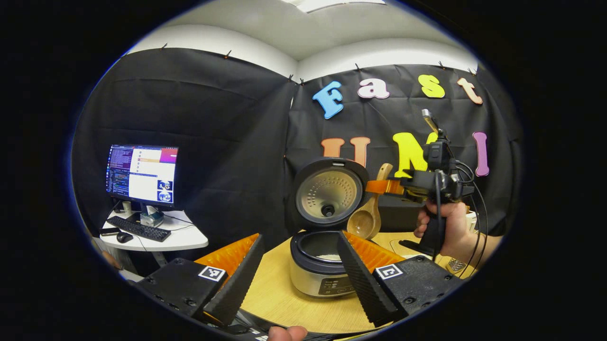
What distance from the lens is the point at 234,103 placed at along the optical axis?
2.606ft

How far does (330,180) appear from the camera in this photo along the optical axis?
38.3cm

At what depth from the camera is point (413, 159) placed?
62.1 cm

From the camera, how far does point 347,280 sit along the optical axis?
0.20m

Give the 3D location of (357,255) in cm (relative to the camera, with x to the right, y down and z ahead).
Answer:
(4.3, 7.4, 9.5)

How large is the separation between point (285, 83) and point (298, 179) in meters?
1.12

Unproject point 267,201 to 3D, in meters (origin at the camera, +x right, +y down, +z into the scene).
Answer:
(-0.230, 0.226, 0.972)

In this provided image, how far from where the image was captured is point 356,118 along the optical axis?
0.85m

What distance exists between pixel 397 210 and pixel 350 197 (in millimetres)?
450

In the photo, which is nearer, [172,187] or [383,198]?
[172,187]

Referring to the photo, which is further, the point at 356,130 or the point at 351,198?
the point at 356,130

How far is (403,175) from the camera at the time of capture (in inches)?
25.67

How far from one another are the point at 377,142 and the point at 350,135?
0.598 ft

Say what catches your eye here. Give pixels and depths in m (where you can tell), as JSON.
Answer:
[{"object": "white desk", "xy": [183, 238], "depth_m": 0.382}, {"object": "light wooden tabletop", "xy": [277, 289]}, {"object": "rice cooker", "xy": [318, 270], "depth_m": 0.216}, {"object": "keyboard", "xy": [137, 229]}, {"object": "wooden spoon", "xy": [367, 215]}, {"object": "monitor", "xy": [141, 175]}]

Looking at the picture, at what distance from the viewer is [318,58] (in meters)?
1.36

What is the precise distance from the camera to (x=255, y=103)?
903 millimetres

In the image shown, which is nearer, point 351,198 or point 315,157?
point 351,198

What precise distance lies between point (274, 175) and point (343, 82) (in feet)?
3.09
